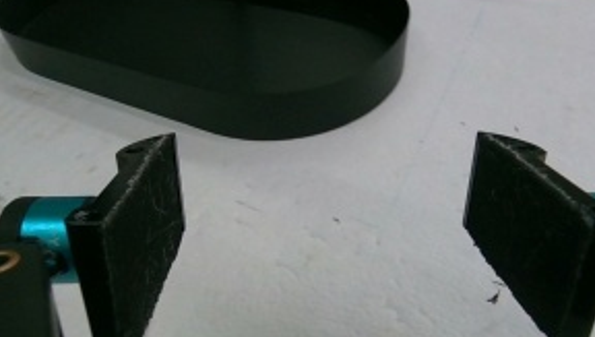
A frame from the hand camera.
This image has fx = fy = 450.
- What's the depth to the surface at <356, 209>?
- 0.198 m.
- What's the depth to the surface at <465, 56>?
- 0.277 m.
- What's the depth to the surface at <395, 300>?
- 0.166 m.
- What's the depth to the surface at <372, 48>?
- 0.289 m.
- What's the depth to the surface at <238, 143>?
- 0.235 m.
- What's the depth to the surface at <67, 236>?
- 0.077 m.
